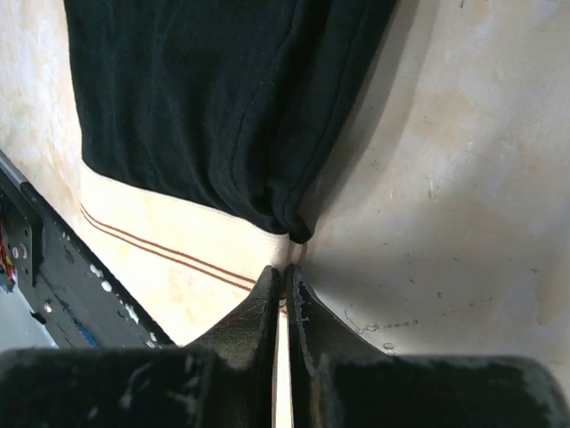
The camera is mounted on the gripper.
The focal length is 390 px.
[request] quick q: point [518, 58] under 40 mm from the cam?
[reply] No
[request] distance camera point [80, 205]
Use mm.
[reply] 267
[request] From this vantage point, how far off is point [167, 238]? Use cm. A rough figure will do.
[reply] 21
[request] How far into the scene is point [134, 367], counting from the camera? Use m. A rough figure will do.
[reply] 0.03
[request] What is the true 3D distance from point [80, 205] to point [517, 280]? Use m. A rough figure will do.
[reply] 0.26
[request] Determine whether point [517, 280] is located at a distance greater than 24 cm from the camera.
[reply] No
